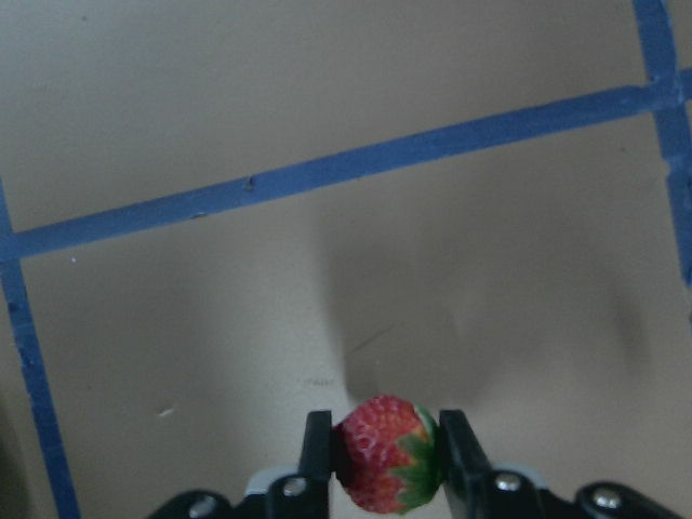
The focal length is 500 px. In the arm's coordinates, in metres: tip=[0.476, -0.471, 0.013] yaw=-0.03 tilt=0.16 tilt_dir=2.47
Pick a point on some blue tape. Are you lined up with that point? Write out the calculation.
Blue tape: pixel (11, 269)
Where the gripper would land: (385, 442)
Offset right in the picture ~ -0.143 m
Offset up in the picture ~ 0.058 m
Picture right, in the arm's axes = (cos(yaw), sin(yaw)) = (cos(-0.03), sin(-0.03)) = (1.000, -0.030)
Picture up, in the arm's axes = (-sin(yaw), cos(yaw)) = (0.030, 1.000)
Move = offset right * picture right + offset up * picture up = -0.143 * (1.000, -0.030) + 0.058 * (0.030, 1.000) = (-0.141, 0.062) m
New position = tip + move = (0.476, -0.471) + (-0.141, 0.062) = (0.335, -0.409) m
Distance to move = sqrt((-0.141)**2 + 0.062**2) = 0.154 m
Lined up (within 0.02 m)? 0.154 >= 0.02, so no
